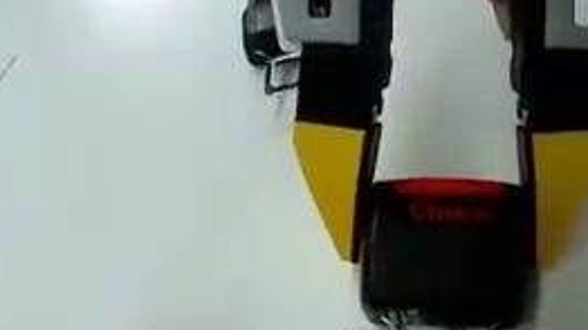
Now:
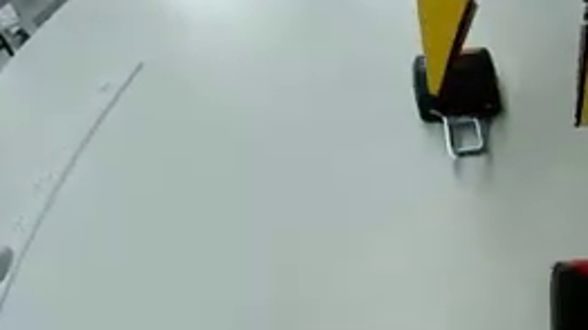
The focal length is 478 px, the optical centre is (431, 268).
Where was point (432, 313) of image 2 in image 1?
[242, 279]
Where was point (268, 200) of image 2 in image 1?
[98, 173]
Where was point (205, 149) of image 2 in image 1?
[54, 129]
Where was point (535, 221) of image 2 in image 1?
hidden
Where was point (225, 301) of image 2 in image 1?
[49, 285]
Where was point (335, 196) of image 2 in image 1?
[160, 160]
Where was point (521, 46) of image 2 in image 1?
out of view
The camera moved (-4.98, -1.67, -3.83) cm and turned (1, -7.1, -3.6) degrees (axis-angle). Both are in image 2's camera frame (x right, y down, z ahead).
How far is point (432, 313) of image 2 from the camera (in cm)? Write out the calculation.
Match in image 1: (242, 279)
Lens distortion: too large to triangulate
Depth by eye ~ 21.5 cm
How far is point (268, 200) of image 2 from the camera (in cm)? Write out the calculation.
Match in image 1: (98, 173)
Lens distortion: too large to triangulate
Depth by eye ~ 25.8 cm
